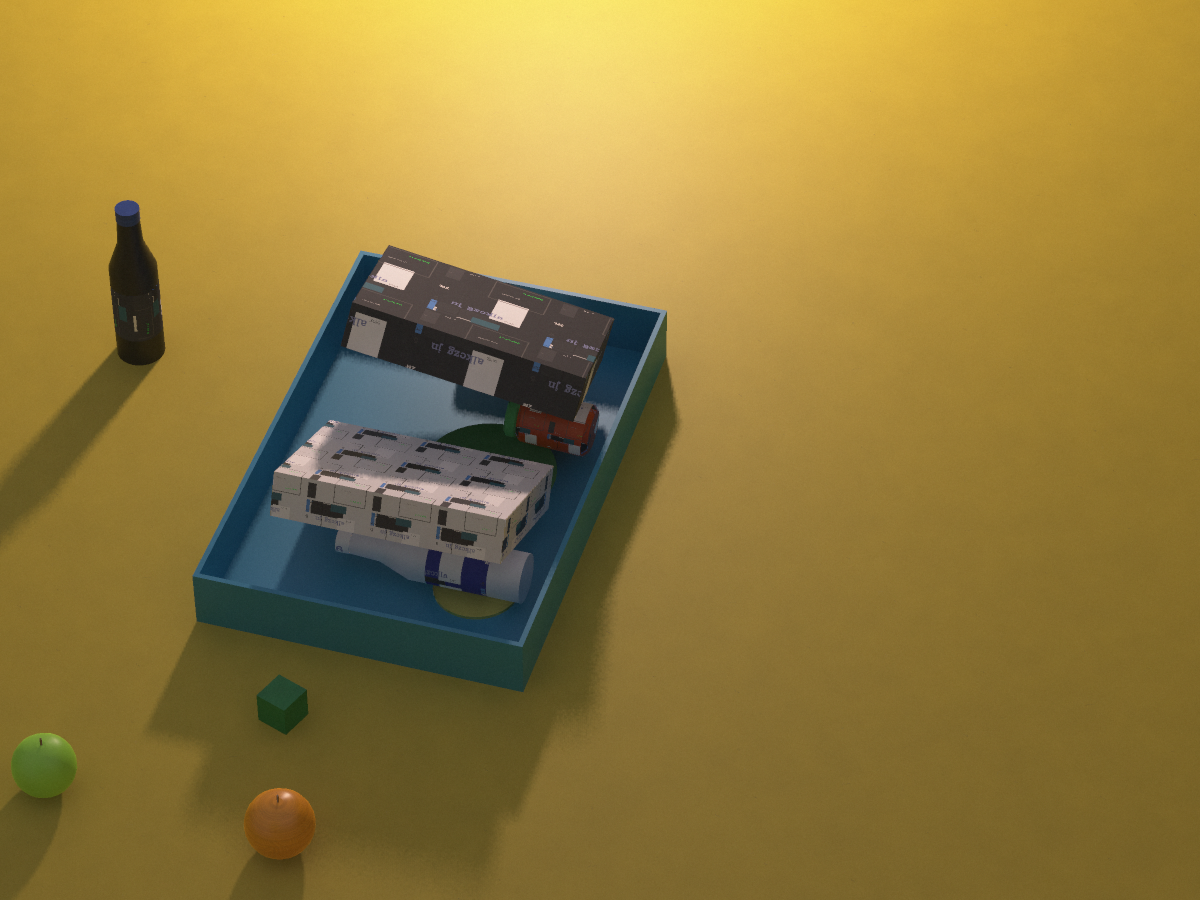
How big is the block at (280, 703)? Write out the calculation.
True size ≈ 5.8 cm
Endpoints: (260, 692), (304, 716)
Apparent size = √((304 - 260)² + (716 - 692)²) = 50 px
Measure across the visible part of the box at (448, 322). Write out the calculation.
True size ≈ 29.8 cm
Endpoints: (358, 293), (596, 371)
Apparent size = √((596 - 358)² + (371 - 293)²) = 250 px
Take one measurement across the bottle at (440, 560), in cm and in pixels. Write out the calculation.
True size ≈ 23.8 cm
Endpoints: (336, 540), (531, 579)
Apparent size = √((531 - 336)² + (579 - 540)²) = 199 px
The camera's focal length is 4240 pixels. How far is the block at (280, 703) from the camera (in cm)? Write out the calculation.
Depth = focal length · true size / apparent size = 4240 · 5.8 / 50 = 491.8 cm
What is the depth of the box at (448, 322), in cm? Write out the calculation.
Depth = focal length · true size / apparent size = 4240 · 29.8 / 250 = 505.4 cm
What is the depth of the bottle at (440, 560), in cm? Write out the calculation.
Depth = focal length · true size / apparent size = 4240 · 23.8 / 199 = 507.1 cm
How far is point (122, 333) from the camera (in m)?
5.243
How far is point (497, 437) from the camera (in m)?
5.154
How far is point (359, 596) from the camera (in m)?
4.976
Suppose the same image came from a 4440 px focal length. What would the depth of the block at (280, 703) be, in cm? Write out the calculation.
Depth = focal length · true size / apparent size = 4440 · 5.8 / 50 = 515.0 cm
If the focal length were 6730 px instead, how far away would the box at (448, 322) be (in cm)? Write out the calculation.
Depth = focal length · true size / apparent size = 6730 · 29.8 / 250 = 802.2 cm
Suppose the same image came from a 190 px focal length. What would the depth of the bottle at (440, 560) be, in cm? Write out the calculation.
Depth = focal length · true size / apparent size = 190 · 23.8 / 199 = 22.7 cm
